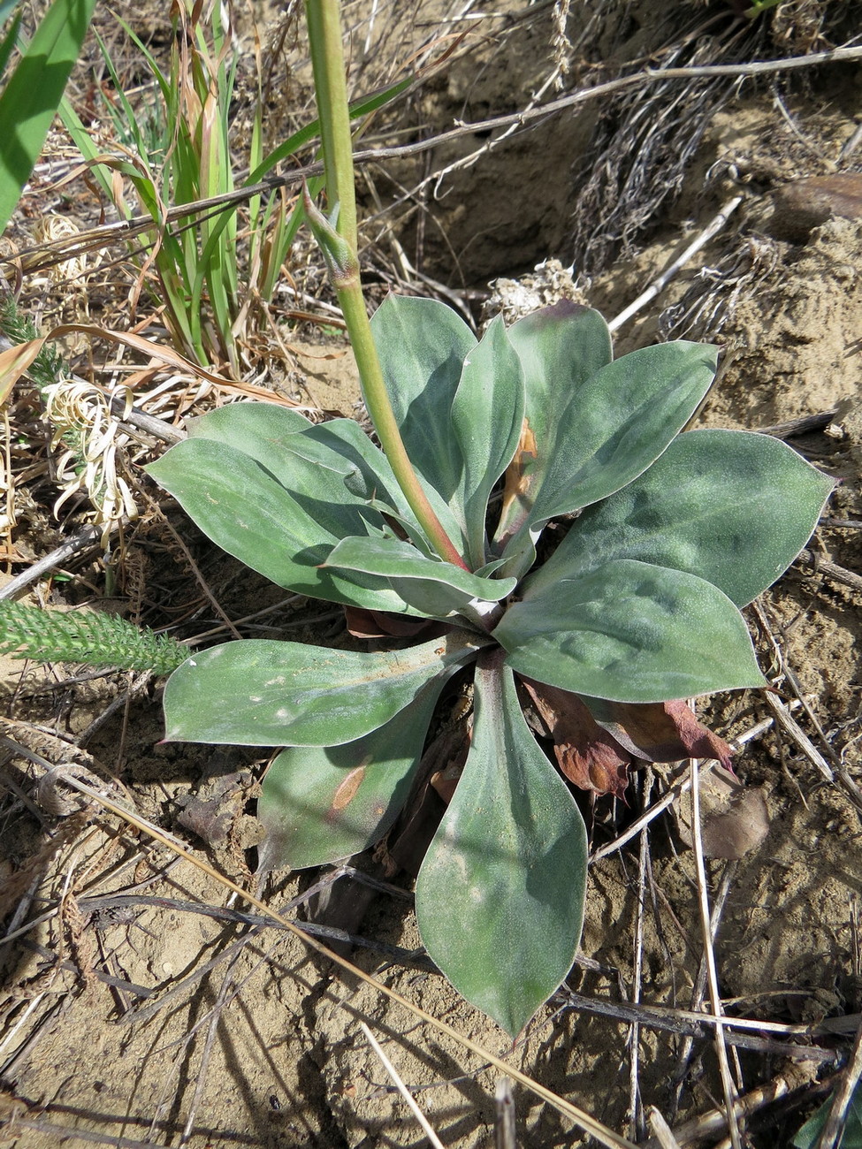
the thick grey-green leaf at <506, 869> distance from lens: 222 millimetres
camera depth of the point at <822, 273>: 290 millimetres
measured distance the point at <644, 543> to the thick grey-green leaf at <506, 869>: 90 millimetres
the point at <644, 543> distance from lens: 250 millimetres
lens-to-point at <44, 915> distance: 244 millimetres
